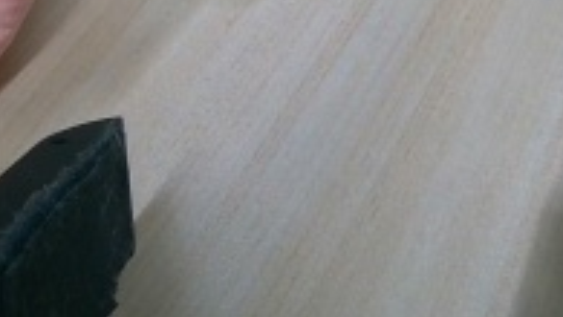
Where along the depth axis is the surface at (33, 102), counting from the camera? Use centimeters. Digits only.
11.8
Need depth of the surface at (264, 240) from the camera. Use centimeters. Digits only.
10.5
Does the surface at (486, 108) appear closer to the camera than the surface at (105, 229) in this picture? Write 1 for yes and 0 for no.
0
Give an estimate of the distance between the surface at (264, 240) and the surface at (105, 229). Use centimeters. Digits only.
3.0
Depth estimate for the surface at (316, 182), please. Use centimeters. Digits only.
10.9
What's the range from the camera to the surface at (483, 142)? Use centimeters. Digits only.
11.0
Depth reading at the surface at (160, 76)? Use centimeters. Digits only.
11.9
